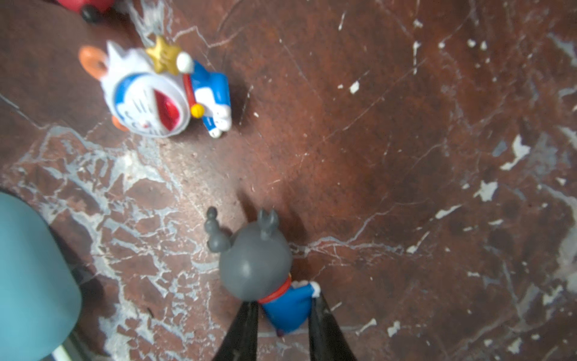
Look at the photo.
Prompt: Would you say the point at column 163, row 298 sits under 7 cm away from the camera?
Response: Nope

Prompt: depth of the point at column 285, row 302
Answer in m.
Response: Estimated at 0.084 m.

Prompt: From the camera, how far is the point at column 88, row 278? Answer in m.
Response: 0.102 m from the camera.

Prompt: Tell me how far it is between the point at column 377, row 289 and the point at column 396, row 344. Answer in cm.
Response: I get 3.1 cm.

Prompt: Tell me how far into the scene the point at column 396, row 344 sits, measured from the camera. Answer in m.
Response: About 0.108 m from the camera.

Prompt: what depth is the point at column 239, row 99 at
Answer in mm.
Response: It's roughly 97 mm from the lens.

